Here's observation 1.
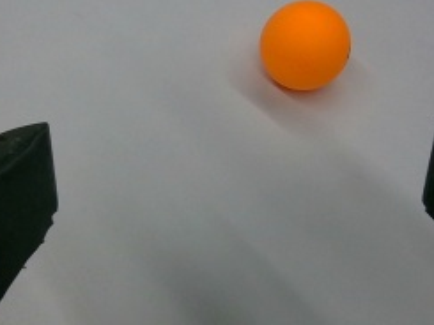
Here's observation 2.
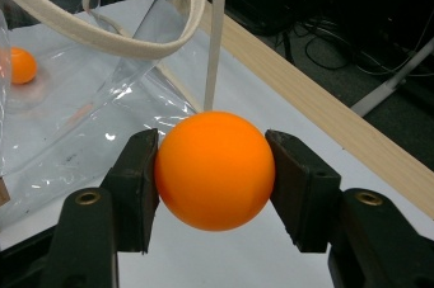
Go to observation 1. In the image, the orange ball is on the right.
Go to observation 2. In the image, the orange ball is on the left.
